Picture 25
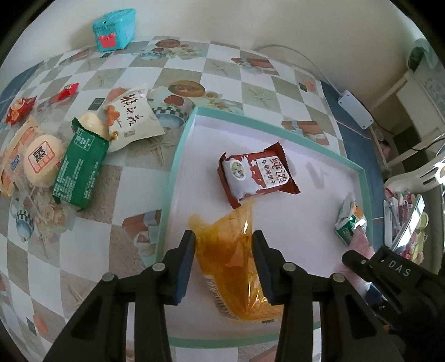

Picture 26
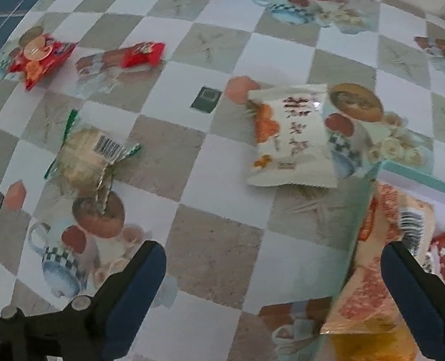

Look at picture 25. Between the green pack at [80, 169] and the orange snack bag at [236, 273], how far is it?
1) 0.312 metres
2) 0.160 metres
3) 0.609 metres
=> 2
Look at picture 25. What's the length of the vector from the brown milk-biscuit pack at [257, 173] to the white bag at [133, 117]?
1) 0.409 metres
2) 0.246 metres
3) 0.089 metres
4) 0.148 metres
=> 4
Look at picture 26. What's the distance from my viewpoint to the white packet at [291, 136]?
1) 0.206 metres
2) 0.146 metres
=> 1
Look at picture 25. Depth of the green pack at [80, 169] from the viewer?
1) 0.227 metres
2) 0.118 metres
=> 2
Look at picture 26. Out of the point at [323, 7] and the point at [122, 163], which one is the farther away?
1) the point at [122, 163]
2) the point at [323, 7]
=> 2
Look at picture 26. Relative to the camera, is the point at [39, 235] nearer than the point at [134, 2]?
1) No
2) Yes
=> 2
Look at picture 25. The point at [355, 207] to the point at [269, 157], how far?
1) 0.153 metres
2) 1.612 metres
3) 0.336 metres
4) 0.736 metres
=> 1
